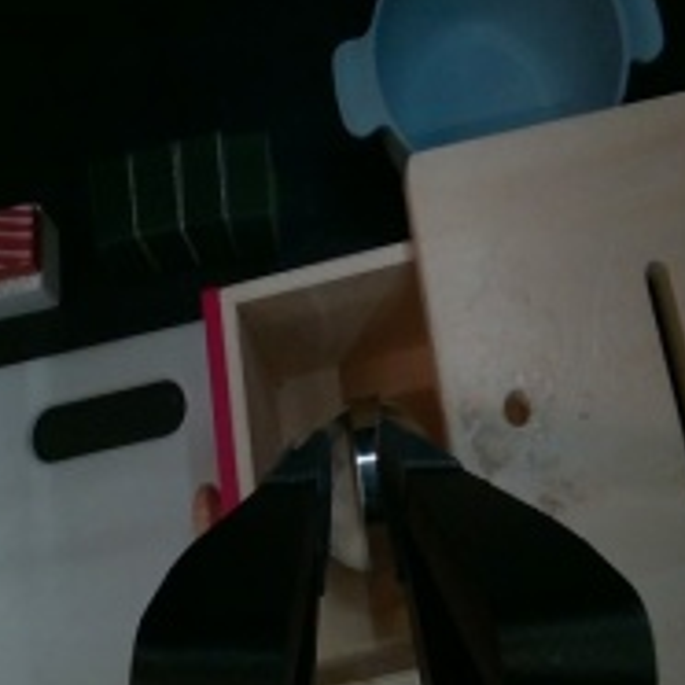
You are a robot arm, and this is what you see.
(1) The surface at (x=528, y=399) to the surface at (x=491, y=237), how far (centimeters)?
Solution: 4.3 cm
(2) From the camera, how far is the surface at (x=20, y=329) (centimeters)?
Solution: 30.5 cm
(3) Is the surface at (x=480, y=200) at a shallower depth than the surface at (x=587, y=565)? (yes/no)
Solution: no
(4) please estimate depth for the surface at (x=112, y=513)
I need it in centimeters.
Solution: 27.9 cm
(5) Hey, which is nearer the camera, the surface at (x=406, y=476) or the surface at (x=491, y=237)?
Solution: the surface at (x=406, y=476)
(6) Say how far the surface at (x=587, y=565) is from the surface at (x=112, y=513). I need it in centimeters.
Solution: 25.2 cm
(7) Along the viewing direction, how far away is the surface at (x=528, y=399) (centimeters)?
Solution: 18.3 cm
